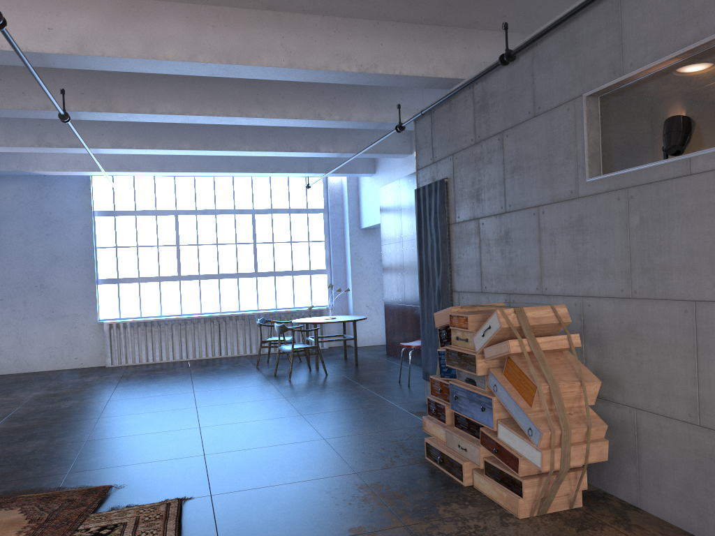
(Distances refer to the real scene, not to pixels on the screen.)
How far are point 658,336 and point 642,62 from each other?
64.7 inches

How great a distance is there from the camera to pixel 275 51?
5.59 metres

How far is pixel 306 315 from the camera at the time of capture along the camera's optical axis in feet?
42.4

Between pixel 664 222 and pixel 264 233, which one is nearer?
pixel 664 222

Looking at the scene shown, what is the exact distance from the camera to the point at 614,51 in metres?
3.93

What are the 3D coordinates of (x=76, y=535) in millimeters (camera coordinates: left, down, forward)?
(1904, 1577, 3834)

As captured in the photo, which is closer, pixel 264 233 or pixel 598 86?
pixel 598 86

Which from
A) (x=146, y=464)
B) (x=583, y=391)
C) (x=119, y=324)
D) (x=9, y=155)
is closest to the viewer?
(x=583, y=391)

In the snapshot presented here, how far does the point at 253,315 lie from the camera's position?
12.6 metres

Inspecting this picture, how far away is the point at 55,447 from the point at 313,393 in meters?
3.14

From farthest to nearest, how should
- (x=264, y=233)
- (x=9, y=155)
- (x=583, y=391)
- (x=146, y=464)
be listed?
(x=264, y=233)
(x=9, y=155)
(x=146, y=464)
(x=583, y=391)

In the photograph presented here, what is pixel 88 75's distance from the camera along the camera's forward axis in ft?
22.2

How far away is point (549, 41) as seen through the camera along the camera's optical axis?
459cm

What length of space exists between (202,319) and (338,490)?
333 inches

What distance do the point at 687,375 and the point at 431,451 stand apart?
2.18m

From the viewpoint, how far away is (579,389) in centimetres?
384

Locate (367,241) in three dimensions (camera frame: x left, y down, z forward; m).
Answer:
(0.35, -0.86, 13.18)

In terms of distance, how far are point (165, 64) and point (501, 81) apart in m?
2.92

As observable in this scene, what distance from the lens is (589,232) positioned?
14.0 ft

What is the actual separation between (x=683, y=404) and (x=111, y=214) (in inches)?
441

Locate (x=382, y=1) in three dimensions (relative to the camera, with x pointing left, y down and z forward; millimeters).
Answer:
(10, -2486, 5491)

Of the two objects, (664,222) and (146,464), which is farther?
(146,464)

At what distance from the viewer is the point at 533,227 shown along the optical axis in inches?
193
